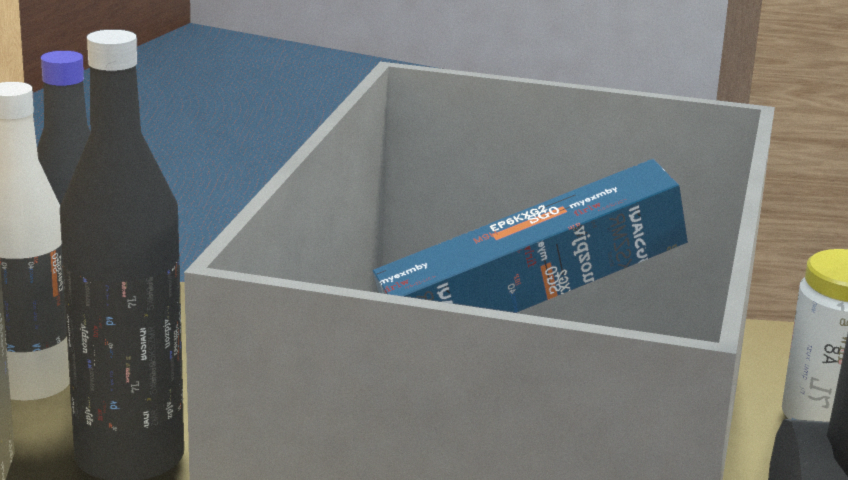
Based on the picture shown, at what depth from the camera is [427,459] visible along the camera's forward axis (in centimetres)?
88.5

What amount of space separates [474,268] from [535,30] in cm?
366.7

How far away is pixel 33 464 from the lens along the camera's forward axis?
43.17 inches

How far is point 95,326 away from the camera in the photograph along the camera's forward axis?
103.5 cm

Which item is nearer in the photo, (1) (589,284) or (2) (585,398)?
(2) (585,398)

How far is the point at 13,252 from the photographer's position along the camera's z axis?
3.693ft

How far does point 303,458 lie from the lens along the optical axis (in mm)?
905

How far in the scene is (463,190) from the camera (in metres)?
1.246

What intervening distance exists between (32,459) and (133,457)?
79 mm

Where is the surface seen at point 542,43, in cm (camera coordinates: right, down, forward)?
(34.2, -56.8, 461.2)

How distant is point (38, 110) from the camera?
4312 millimetres

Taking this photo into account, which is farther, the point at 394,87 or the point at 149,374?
the point at 394,87

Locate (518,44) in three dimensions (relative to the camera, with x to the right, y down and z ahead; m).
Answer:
(0.275, -0.569, 4.645)

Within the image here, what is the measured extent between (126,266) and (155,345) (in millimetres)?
63

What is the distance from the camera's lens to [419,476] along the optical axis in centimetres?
89.0

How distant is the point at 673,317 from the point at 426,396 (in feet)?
1.388

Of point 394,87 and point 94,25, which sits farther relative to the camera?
point 94,25

